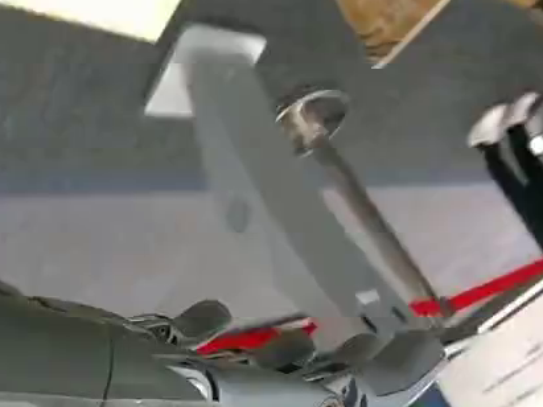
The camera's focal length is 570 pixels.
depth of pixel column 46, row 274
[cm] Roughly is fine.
Roughly 222 cm
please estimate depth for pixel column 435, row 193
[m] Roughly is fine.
Roughly 3.38 m
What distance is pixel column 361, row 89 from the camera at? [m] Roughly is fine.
Roughly 2.16 m
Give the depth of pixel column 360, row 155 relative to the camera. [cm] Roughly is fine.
Roughly 258 cm
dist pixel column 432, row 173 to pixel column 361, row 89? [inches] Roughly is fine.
Roughly 45 in
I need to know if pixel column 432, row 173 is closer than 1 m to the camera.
No
